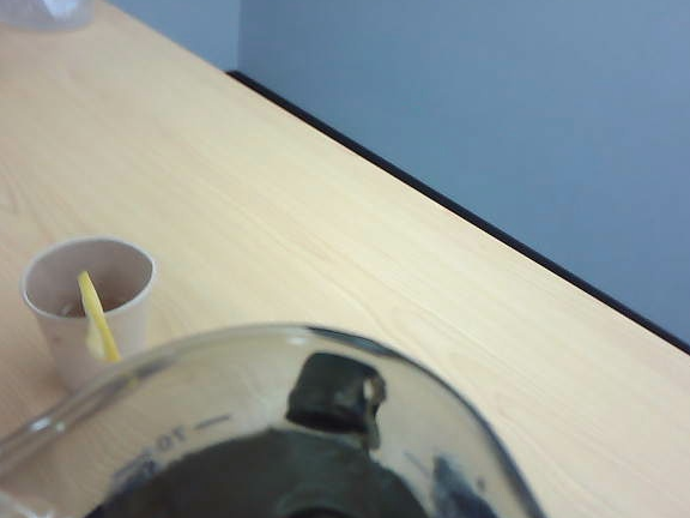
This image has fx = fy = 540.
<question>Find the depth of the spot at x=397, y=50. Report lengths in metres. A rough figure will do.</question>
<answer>1.75</answer>
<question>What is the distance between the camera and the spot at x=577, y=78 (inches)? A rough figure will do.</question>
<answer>56</answer>
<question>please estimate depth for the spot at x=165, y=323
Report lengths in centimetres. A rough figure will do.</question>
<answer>44</answer>
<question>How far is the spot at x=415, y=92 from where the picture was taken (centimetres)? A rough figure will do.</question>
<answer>177</answer>
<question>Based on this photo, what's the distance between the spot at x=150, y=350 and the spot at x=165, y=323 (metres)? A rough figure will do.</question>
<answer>0.03</answer>
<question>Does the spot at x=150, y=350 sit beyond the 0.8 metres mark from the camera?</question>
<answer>nope</answer>
